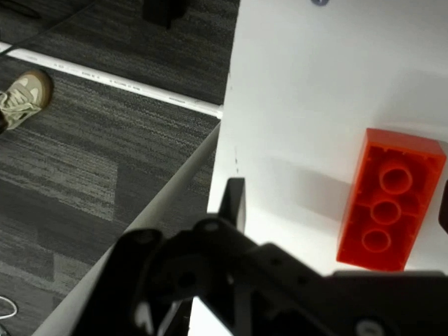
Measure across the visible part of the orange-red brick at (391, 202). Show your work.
True size ~ 3.4 cm
Edge pixels: (351, 192), (426, 212)
Size in the image = sqrt((426 - 351)**2 + (212 - 192)**2) = 78 px
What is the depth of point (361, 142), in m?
0.185
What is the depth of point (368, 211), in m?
0.177
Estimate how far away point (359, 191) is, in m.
0.175
